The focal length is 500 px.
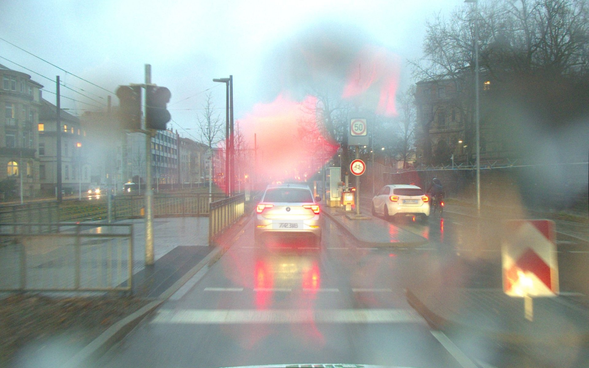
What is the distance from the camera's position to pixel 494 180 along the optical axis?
5245mm

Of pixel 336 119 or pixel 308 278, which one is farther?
pixel 336 119

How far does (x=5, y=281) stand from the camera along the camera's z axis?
20.9 feet

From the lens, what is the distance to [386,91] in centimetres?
1877

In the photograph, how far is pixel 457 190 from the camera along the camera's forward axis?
532 centimetres

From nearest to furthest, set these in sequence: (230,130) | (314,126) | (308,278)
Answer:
1. (308,278)
2. (314,126)
3. (230,130)

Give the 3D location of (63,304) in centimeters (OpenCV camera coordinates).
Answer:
(-284, 142, 596)

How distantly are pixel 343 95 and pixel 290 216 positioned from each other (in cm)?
845

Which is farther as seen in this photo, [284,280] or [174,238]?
[174,238]

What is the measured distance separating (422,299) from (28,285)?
16.4 ft

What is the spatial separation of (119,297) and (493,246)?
4.50 m

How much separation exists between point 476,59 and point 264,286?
757 cm

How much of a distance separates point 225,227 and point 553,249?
406 inches

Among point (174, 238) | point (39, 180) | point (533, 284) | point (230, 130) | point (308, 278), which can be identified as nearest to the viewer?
point (533, 284)

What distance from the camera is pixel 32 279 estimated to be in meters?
6.35

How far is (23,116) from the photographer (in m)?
68.3

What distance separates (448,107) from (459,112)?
0.14 metres

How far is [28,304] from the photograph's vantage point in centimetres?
599

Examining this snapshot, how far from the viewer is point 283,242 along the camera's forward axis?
457 inches

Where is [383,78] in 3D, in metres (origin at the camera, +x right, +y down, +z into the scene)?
(3.19, -3.69, 18.65)

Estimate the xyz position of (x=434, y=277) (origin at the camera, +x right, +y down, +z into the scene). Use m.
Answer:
(1.48, 1.00, 5.42)

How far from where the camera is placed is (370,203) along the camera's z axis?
19087mm

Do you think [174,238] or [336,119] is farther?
[336,119]
